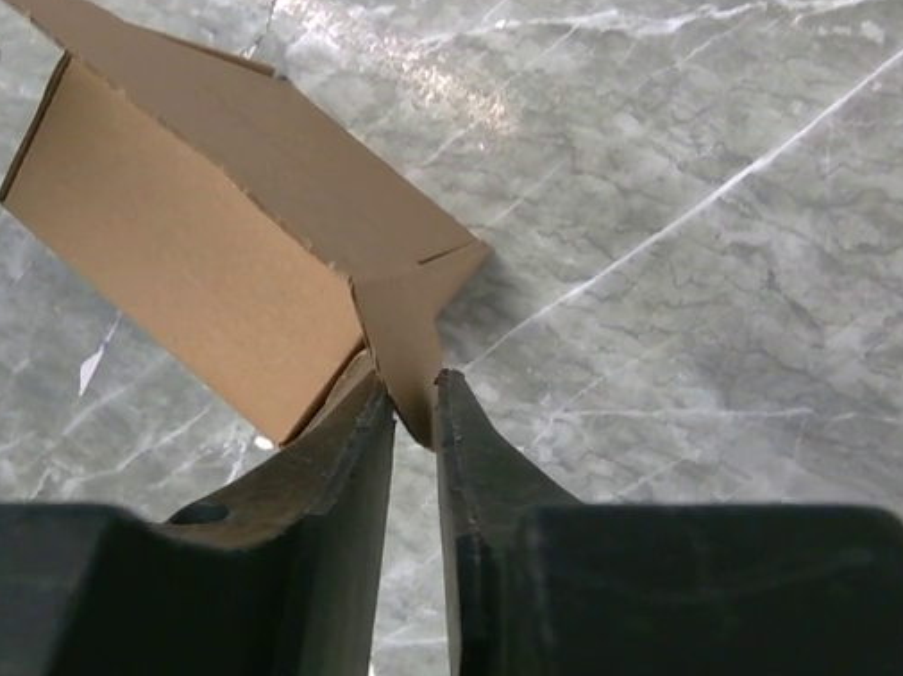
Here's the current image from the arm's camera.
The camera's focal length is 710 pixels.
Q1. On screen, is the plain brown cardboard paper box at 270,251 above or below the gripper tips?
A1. above

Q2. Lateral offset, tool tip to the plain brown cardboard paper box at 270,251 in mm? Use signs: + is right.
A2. -37

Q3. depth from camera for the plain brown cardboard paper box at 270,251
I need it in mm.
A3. 176

